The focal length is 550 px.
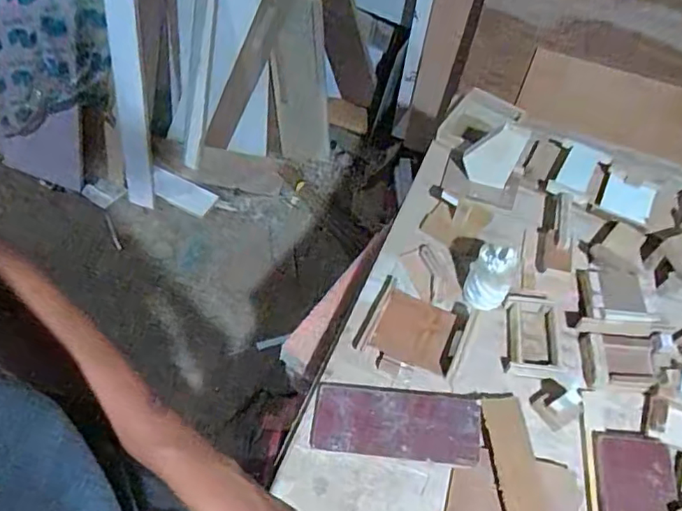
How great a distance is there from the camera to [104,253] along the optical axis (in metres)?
1.790

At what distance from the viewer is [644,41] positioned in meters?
1.334

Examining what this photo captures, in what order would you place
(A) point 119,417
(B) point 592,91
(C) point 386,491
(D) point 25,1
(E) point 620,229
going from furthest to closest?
(D) point 25,1
(B) point 592,91
(E) point 620,229
(C) point 386,491
(A) point 119,417

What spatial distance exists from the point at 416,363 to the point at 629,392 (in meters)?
0.306

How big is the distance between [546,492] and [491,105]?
703mm

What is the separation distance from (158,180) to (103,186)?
0.180 m

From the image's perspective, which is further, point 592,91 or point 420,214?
point 592,91

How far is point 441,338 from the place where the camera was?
0.794 m

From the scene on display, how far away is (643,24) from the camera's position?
4.276 feet

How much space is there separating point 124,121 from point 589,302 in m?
1.614

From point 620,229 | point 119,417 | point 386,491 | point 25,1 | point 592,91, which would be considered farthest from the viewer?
point 25,1

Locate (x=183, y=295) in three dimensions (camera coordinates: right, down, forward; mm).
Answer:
(-488, 130, 1715)

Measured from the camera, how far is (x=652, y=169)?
95.1 cm

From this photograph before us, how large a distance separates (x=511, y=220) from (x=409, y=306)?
0.272m

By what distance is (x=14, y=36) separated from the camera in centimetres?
182.4

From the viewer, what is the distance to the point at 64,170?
76.48 inches

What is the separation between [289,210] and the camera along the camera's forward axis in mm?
1851

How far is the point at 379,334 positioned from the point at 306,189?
1.138 metres

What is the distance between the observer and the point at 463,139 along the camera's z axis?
1.023 metres

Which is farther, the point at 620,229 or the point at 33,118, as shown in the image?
the point at 33,118

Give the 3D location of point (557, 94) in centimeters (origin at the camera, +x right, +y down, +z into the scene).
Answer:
(59.6, -43.6, 151.9)

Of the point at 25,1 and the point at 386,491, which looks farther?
the point at 25,1

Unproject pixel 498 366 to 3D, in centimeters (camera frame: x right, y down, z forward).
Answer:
(23.2, 16.4, 78.9)
